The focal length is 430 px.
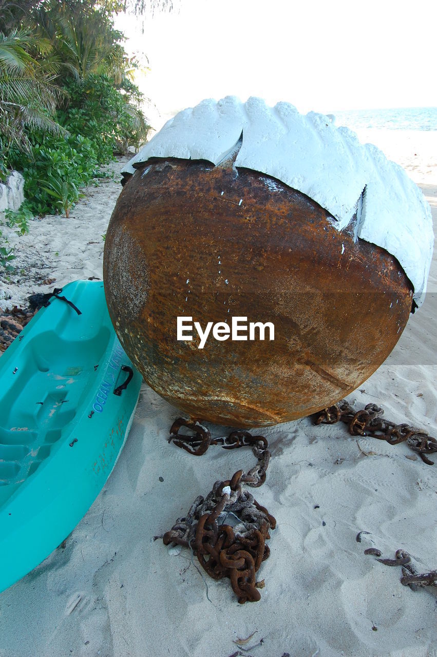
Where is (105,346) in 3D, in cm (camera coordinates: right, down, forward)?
(-75, 12, 285)

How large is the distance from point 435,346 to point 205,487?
234 centimetres

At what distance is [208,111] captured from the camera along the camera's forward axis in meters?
1.76

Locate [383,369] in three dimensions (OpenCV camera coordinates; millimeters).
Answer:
(1158, 290, 3033)

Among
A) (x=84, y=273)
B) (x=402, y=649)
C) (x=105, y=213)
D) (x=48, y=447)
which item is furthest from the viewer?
(x=105, y=213)

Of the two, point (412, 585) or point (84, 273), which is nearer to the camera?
point (412, 585)

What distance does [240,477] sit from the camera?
1891 millimetres

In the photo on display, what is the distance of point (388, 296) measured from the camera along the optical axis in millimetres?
1666

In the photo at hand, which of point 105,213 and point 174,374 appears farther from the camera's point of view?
point 105,213

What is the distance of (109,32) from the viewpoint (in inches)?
408

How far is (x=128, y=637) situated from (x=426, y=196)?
30.5ft

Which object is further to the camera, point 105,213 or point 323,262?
point 105,213

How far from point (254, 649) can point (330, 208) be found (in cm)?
151

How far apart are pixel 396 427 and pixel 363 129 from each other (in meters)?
33.1

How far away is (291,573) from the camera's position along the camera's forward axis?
1.64 meters

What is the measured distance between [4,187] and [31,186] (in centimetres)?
63

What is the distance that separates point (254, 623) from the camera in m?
1.50

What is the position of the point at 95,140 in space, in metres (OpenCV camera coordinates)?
(-2.63, -4.02, 9.24)

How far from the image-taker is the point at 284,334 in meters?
1.61

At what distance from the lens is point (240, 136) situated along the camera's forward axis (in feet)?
5.43

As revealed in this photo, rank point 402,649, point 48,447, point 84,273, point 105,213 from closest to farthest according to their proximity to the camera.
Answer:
1. point 402,649
2. point 48,447
3. point 84,273
4. point 105,213

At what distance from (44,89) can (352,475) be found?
7363mm

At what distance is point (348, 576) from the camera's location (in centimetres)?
163
